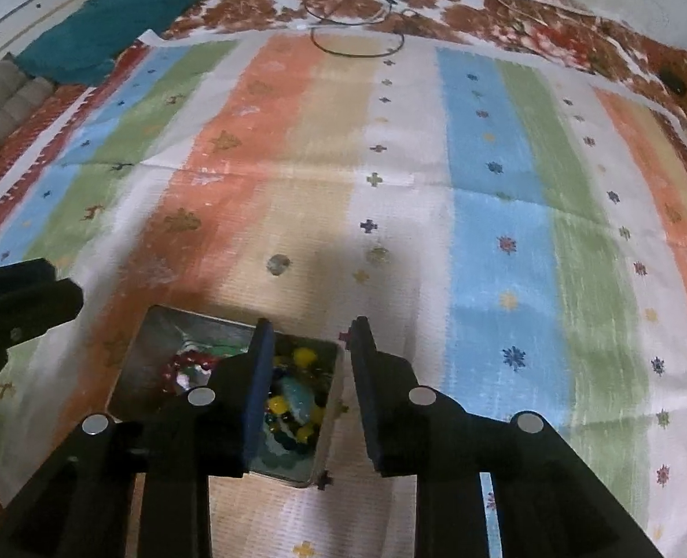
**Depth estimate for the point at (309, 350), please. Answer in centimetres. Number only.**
21.5

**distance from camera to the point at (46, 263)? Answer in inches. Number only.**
5.0

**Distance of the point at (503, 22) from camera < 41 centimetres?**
Nope

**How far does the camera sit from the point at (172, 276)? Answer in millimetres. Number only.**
307

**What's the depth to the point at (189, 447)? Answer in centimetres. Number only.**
6.4

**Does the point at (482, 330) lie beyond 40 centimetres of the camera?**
Nope

